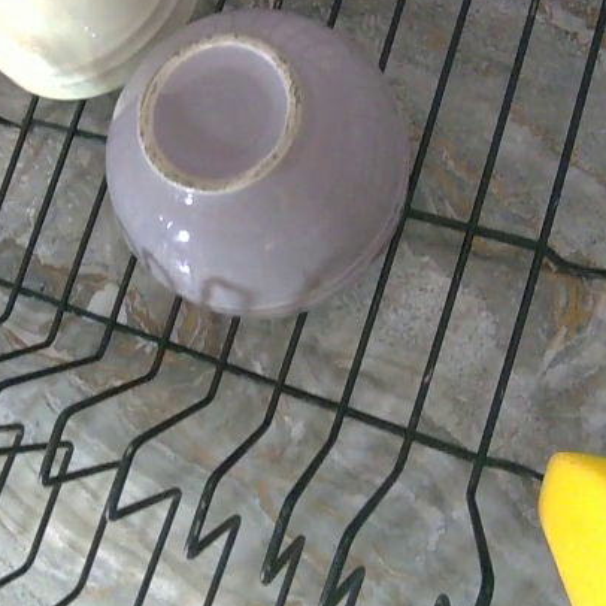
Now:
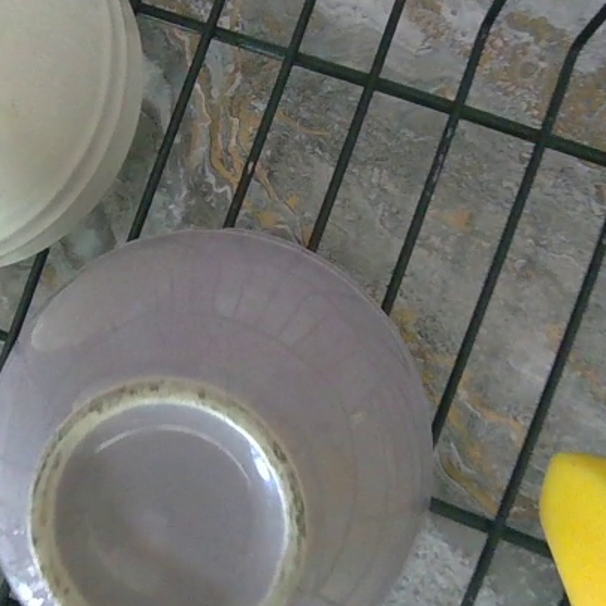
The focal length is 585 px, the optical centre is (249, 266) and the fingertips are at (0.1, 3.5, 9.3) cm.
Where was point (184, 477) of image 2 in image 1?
[228, 90]
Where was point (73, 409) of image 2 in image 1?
[163, 58]
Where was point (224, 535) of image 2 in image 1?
[252, 117]
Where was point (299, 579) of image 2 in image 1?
[298, 130]
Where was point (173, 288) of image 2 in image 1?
[223, 15]
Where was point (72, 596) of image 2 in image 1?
[163, 162]
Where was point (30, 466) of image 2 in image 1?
[139, 92]
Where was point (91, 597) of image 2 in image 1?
[174, 162]
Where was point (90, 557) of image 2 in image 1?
[173, 141]
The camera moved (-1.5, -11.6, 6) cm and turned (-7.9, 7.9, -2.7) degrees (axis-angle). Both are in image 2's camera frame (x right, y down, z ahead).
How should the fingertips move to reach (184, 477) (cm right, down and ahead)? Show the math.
Match in image 1: (228, 90)
Lens distortion: small
With the camera's turn undone = (228, 90) rotated by (7.9, -7.9, 2.7) degrees = (154, -9)
Disparity in y = -9 − 477 = -486 px
Pixels from centre = -9 − 266 = -275 px
Depth = (focal length × move down − pixels from centre × move ahead) / disparity = (585 × (-11.6) − (-275) × 6) / (-486) = (-6786 − (-1650)) / (-486) = -5136 / (-486) = 10.6 cm
Right of the camera = (x − centre x) × depth / focal length = (184 − 249) × 10.6 / 585 = -1.2 cm
Down from the camera = (y − centre y) × depth / focal length = (477 − 266) × 10.6 / 585 = 3.8 cm
From the fingertips = (right, down, depth) − fingertips = (-1.2, 3.8, 10.6) − (0.1, 3.5, 9.3) = (-1.3, 0.3, 1.3) cm
Between the fingers? maybe
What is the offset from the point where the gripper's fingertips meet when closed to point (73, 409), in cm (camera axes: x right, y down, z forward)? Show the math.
Match in image 1: (163, 58)
Lens distortion: small
With the camera's turn undone = (163, 58) rotated by (7.9, -7.9, 2.7) degrees = (83, -53)
Disparity in y = -53 − 409 = -462 px
Pixels from centre = -53 − 266 = -319 px
Depth = (focal length × move down − pixels from centre × move ahead) / disparity = (585 × (-11.6) − (-319) × 6) / (-462) = (-6786 − (-1914)) / (-462) = -4872 / (-462) = 10.5 cm
Right of the camera = (x − centre x) × depth / focal length = (73 − 249) × 10.5 / 585 = -3.2 cm
Down from the camera = (y − centre y) × depth / focal length = (409 − 266) × 10.5 / 585 = 2.6 cm
From the fingertips = (right, down, depth) − fingertips = (-3.2, 2.6, 10.5) − (0.1, 3.5, 9.3) = (-3.3, -0.9, 1.2) cm
Between the fingers? no
